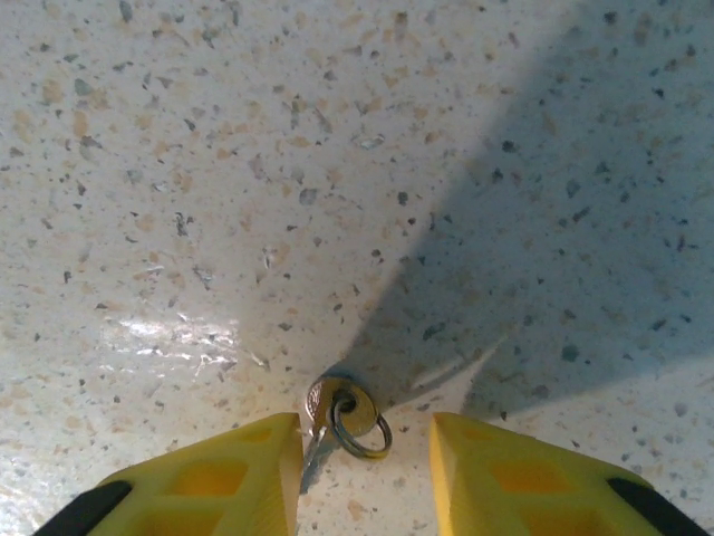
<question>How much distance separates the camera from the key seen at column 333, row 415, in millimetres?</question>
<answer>Approx. 95 millimetres</answer>
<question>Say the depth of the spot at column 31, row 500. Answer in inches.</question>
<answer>Approx. 4.2 inches</answer>
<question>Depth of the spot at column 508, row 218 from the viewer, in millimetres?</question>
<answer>Approx. 82 millimetres</answer>
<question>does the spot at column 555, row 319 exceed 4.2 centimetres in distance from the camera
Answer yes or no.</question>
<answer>Yes</answer>
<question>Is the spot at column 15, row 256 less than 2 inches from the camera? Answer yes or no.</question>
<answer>No</answer>
